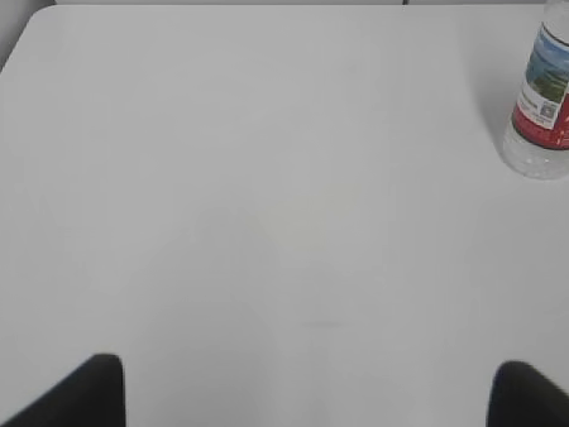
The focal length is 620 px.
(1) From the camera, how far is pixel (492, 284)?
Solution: 40.9 cm.
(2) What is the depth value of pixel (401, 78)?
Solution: 58.2 cm.
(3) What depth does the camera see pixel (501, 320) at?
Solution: 38.8 cm.
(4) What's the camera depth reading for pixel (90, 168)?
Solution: 50.6 cm.
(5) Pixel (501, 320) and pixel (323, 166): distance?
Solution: 18.6 cm.
